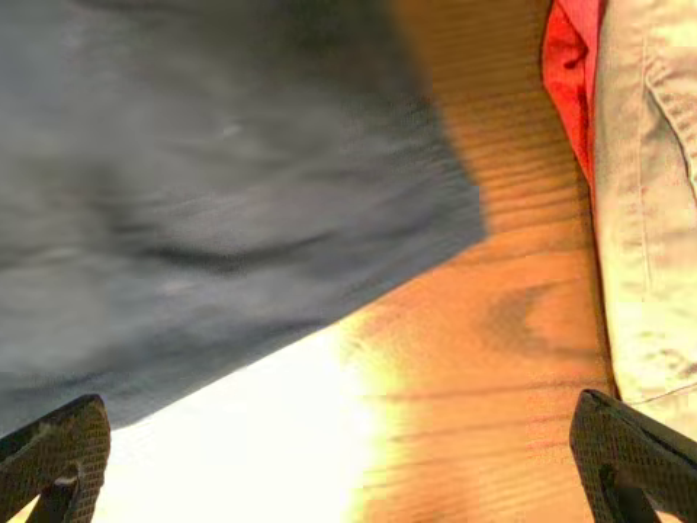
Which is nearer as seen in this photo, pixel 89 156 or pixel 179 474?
pixel 89 156

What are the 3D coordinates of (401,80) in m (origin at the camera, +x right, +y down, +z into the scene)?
(0.024, -0.082, 0.214)

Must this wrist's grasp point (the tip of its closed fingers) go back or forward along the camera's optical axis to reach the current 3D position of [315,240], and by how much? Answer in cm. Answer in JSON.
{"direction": "forward", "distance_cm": 13.0}

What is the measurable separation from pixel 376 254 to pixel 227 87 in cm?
10.2

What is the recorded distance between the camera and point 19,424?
22.6 cm

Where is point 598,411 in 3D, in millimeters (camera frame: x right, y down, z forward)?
(46, 28, 88)

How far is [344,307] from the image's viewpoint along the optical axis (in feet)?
0.76

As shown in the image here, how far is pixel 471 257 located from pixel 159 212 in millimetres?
151

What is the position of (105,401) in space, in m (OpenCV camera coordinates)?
(-0.120, 0.069, 0.228)

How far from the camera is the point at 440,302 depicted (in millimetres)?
238

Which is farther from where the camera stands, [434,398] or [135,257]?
[434,398]

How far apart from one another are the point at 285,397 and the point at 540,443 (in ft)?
0.47

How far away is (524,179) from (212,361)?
0.18 metres

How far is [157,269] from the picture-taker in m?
0.22

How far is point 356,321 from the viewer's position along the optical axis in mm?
235

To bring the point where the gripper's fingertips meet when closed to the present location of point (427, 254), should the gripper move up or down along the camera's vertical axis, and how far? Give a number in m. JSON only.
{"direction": "up", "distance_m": 0.038}

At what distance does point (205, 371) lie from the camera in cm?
23.1

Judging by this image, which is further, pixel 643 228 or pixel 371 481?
pixel 371 481

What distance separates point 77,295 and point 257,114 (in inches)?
4.70

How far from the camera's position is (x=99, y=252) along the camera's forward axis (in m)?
0.21

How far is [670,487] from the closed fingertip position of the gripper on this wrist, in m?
0.06

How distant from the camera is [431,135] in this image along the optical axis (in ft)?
0.72

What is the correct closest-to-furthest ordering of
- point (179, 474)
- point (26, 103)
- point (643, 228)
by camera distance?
point (26, 103), point (643, 228), point (179, 474)

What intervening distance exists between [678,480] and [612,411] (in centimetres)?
1.9

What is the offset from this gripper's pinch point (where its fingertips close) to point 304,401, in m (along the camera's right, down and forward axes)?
(-0.020, 0.037, 0.145)

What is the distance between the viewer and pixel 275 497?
249 mm

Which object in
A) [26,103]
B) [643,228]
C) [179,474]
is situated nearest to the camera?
[26,103]
